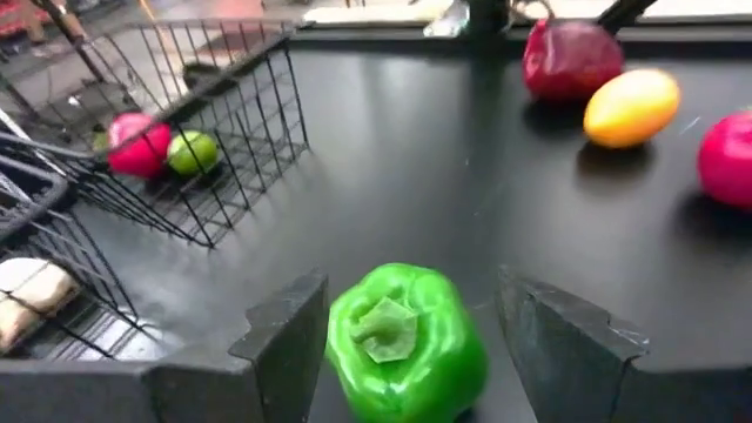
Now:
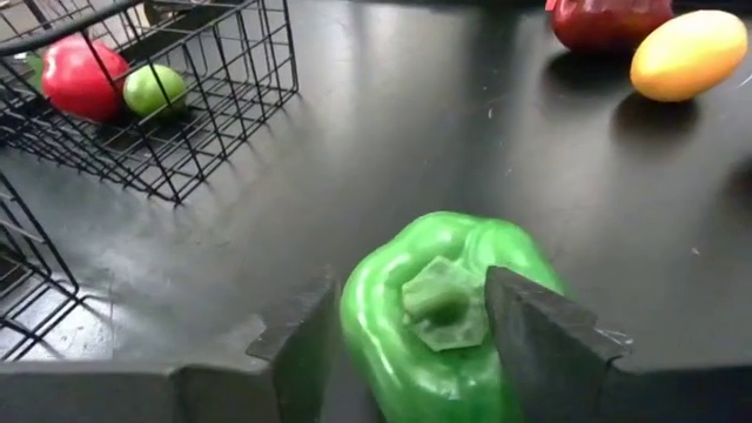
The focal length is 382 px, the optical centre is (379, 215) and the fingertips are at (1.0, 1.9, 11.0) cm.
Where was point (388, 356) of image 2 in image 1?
[349, 367]
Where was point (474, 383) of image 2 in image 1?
[400, 385]
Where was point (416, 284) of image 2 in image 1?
[369, 317]
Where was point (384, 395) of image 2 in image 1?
[348, 396]
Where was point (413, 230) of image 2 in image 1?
[371, 277]
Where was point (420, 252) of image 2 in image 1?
[374, 293]
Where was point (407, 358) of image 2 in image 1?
[361, 368]
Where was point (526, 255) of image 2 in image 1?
[445, 297]
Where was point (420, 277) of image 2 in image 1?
[372, 312]
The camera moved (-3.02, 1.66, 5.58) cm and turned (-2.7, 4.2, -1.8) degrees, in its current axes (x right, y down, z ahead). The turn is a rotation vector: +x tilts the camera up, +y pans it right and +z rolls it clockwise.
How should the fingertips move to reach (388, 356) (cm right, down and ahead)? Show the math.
Match in image 1: (349, 367)
Lens distortion: small
Corrected for the turn = (349, 367) rotated by (2.7, -4.2, 1.8) degrees = (317, 346)
Parallax in x = 317 - 388 = -71 px
Pixels from centre = 317 - 379 = -62 px
Depth = (focal length * move right - pixels from centre * move ahead) / parallax = (382 * (-3.02) - (-62) * 5.58) / (-71) = (-1153.64 - (-345.96)) / (-71) = -807.68 / (-71) = 11.4 cm
Right of the camera = (x - centre x) * depth / focal length = (388 - 379) * 11.4 / 382 = 0.3 cm
Down from the camera = (y - centre y) * depth / focal length = (356 - 215) * 11.4 / 382 = 4.2 cm
Offset = (right, down, depth) - fingertips = (0.3, 4.2, 11.4) - (1.0, 1.9, 11.0) = (-0.7, 2.3, 0.4) cm
Between the fingers? no
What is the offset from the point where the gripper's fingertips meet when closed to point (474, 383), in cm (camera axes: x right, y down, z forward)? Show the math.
Match in image 1: (400, 385)
Lens distortion: small
Corrected for the turn = (400, 385) rotated by (2.7, -4.2, 1.8) degrees = (367, 364)
Parallax in x = 367 - 474 = -107 px
Pixels from centre = 367 - 379 = -12 px
Depth = (focal length * move right - pixels from centre * move ahead) / parallax = (382 * (-3.02) - (-12) * 5.58) / (-107) = (-1153.64 - (-66.96)) / (-107) = -1086.68 / (-107) = 10.2 cm
Right of the camera = (x - centre x) * depth / focal length = (474 - 379) * 10.2 / 382 = 2.5 cm
Down from the camera = (y - centre y) * depth / focal length = (383 - 215) * 10.2 / 382 = 4.5 cm
Offset = (right, down, depth) - fingertips = (2.5, 4.5, 10.2) - (1.0, 1.9, 11.0) = (1.5, 2.6, -0.8) cm
Between the fingers? no
